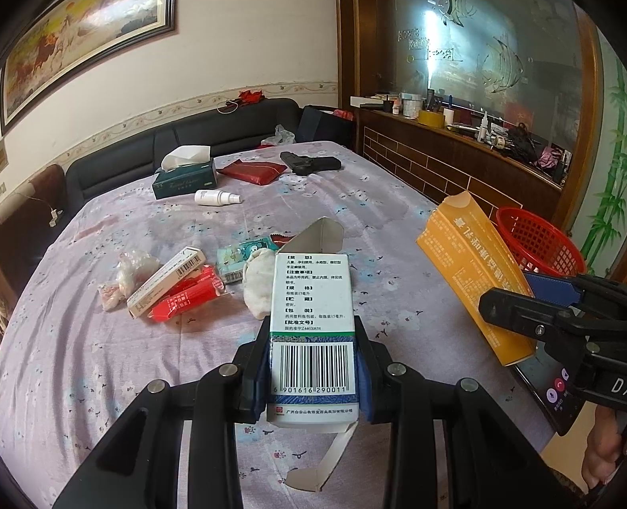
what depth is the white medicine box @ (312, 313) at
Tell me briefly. That's 9.8 cm.
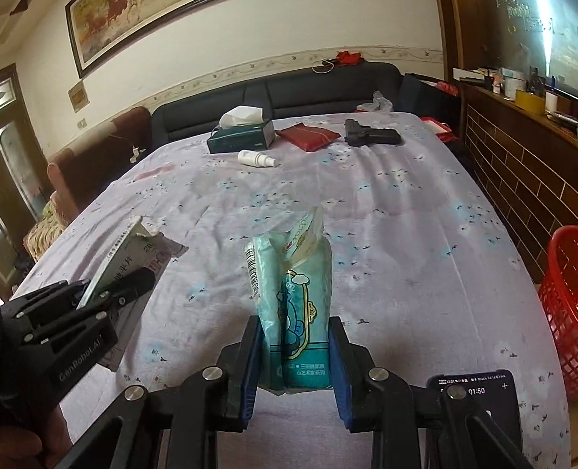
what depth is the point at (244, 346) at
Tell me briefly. That's 9.4 cm.
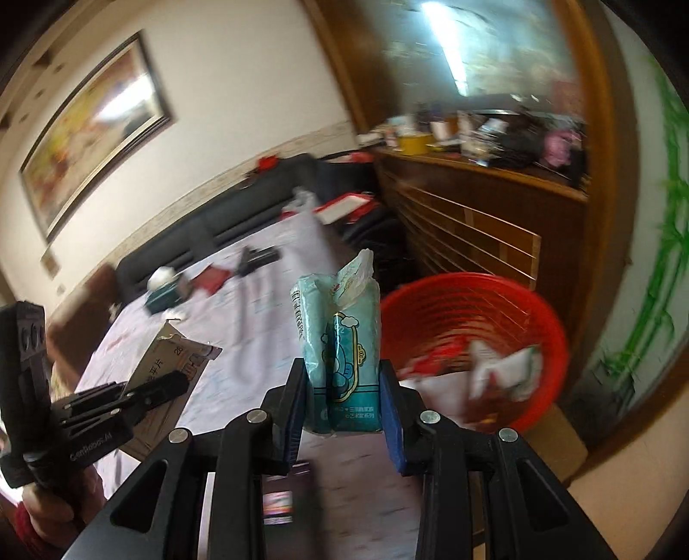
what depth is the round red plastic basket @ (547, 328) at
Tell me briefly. That's 19.5 cm.
